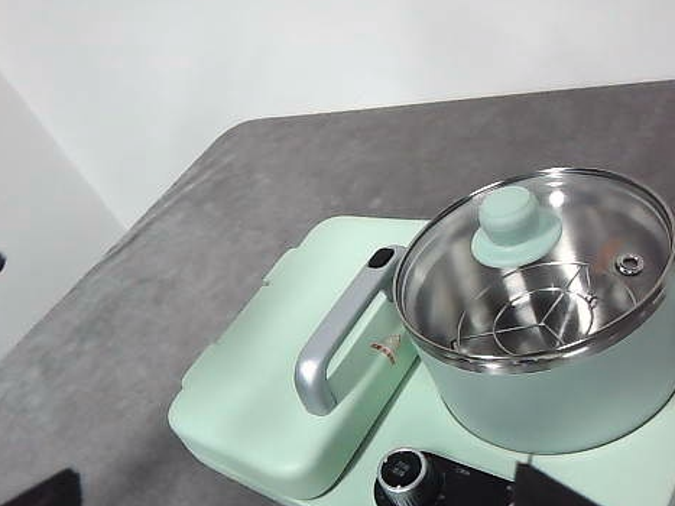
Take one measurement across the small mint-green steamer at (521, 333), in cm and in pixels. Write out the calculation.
Actual size: about 17.3 cm
Edge pixels: (501, 445), (551, 169)
Apparent size = sqrt((551 - 501)^2 + (445 - 169)^2) = 280 px
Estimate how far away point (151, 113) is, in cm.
123.2
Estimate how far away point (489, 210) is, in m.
0.358
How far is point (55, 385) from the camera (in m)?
0.799
